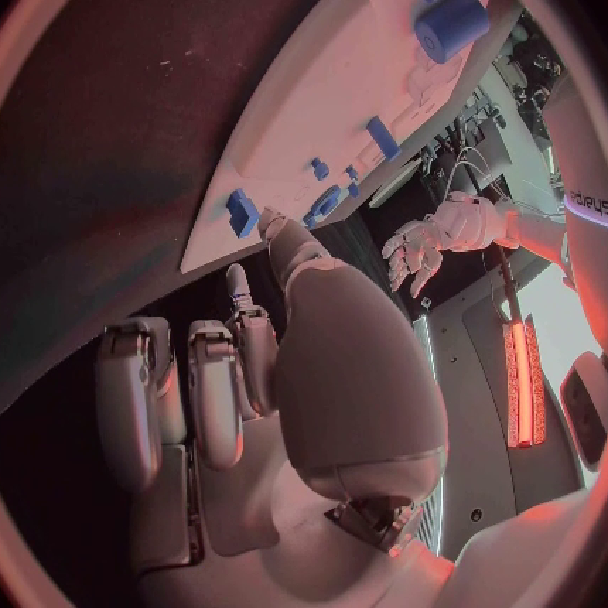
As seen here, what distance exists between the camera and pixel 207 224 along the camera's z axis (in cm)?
14.2

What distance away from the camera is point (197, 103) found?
0.061 m

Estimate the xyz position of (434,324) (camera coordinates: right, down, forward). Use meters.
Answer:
(2.038, 0.254, 2.578)

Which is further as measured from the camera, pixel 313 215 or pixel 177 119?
pixel 313 215

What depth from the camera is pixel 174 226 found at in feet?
0.382

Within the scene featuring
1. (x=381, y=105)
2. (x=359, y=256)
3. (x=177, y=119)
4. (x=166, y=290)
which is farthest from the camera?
(x=359, y=256)

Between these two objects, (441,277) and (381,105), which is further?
(441,277)

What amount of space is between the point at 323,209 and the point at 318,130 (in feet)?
0.633

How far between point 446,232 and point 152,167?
46.6 centimetres

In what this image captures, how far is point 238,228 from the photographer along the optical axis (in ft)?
0.459

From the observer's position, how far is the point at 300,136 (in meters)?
0.110

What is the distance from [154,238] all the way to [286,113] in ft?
0.362

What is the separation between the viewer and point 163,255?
0.423 ft

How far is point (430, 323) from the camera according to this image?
2694 mm

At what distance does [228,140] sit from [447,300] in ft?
11.562

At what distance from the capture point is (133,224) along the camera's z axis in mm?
82

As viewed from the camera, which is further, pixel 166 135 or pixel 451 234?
pixel 451 234

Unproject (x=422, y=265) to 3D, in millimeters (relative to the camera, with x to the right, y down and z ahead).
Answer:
(249, -65, 356)

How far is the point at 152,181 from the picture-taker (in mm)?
74

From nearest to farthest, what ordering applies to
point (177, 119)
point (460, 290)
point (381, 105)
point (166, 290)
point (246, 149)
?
1. point (177, 119)
2. point (246, 149)
3. point (381, 105)
4. point (166, 290)
5. point (460, 290)

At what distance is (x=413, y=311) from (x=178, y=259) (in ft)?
11.361

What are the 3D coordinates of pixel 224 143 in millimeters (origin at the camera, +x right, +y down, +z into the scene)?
(-48, -79, 94)

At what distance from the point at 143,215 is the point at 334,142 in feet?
0.522
